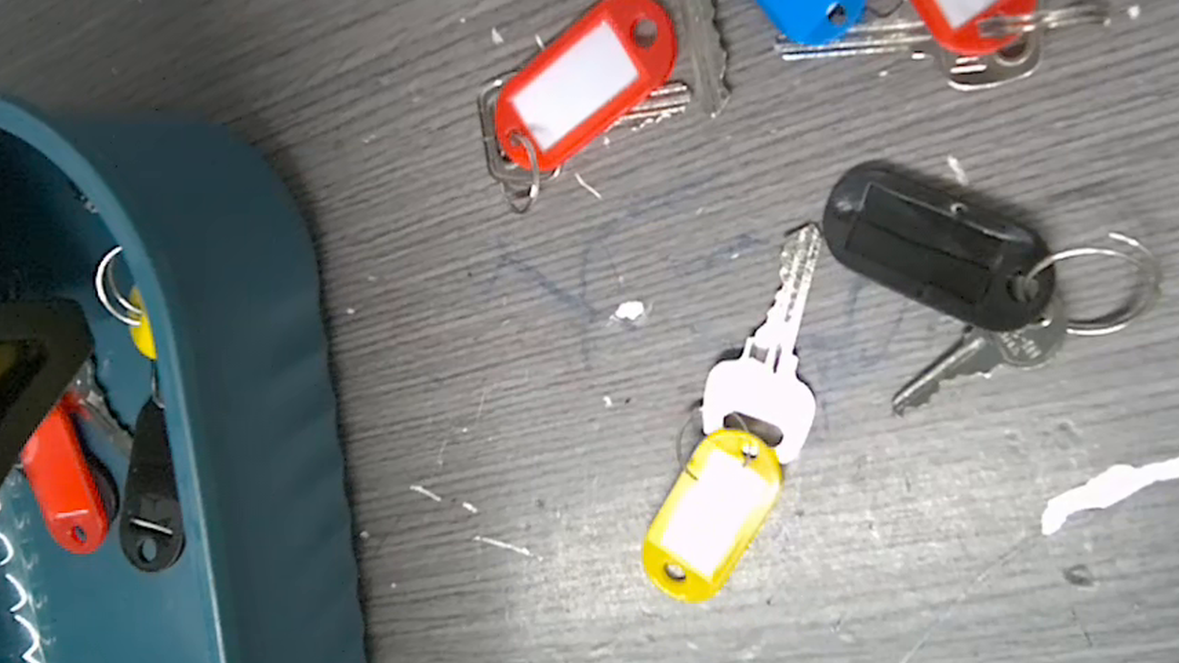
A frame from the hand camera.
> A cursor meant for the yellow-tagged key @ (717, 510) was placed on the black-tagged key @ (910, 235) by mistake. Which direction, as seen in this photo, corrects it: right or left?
left
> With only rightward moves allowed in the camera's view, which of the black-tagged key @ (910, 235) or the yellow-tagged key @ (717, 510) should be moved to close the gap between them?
the yellow-tagged key
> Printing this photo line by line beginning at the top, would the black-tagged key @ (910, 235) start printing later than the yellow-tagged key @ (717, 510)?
no
